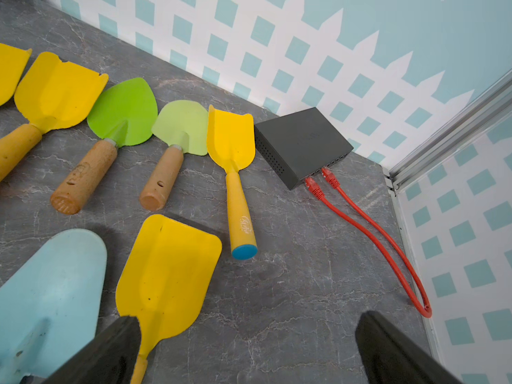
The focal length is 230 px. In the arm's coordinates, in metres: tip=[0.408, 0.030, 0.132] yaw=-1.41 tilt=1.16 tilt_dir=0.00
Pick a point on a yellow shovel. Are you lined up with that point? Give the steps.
Yellow shovel: at (169, 265)
Where the gripper would land if lowered straight down: (196, 365)
Offset right in the image ≈ -0.037 m
Offset up in the image ≈ 0.068 m
Image right, in the arm's axes = (cos(yaw), sin(yaw)) = (cos(-1.41), sin(-1.41)) = (0.160, -0.987)
Image up, in the arm's axes = (-sin(yaw), cos(yaw)) = (0.987, 0.160)
Move = offset right · image right + offset up · image up = -0.037 · (0.160, -0.987) + 0.068 · (0.987, 0.160) = (0.061, 0.047) m
Goal = tip + move = (0.408, 0.030) + (0.061, 0.047) = (0.469, 0.077) m
Length of the move = √(0.061² + 0.047²) = 0.077 m
Lined up (within 0.02 m)? 0.077 ≥ 0.02, so no
